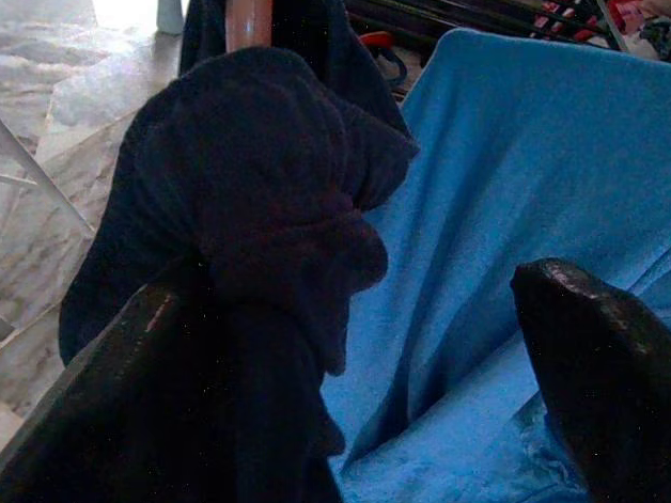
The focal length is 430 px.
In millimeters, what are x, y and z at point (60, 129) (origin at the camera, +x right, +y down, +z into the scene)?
(-678, -300, 1060)

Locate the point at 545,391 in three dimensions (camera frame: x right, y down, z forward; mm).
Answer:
(42, 28, 87)

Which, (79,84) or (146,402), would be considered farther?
(79,84)

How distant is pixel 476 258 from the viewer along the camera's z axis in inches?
10.36

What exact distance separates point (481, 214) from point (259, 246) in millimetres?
199

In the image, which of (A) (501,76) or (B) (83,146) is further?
(B) (83,146)

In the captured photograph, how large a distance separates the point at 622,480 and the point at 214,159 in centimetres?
8.8

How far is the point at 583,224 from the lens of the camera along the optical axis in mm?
214

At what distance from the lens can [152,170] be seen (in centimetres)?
9.1

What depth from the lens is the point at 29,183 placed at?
790 mm

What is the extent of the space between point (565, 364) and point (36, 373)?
2.892 ft

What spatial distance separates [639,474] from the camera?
6.2cm

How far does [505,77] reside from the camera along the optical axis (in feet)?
0.717

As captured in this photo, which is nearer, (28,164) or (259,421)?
(259,421)

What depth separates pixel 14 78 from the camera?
112.4cm

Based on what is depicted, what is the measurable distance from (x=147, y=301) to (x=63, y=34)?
1554 millimetres

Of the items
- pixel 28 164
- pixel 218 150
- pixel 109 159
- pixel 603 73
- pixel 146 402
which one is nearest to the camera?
pixel 146 402

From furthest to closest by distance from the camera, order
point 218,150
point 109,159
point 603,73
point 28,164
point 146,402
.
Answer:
point 109,159 → point 28,164 → point 603,73 → point 218,150 → point 146,402

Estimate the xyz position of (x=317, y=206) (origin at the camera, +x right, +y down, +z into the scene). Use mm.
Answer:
(-4, -9, 89)

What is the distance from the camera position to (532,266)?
0.306ft

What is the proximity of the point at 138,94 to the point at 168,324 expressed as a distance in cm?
131.1

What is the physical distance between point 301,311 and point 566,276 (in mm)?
51

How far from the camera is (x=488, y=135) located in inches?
9.29
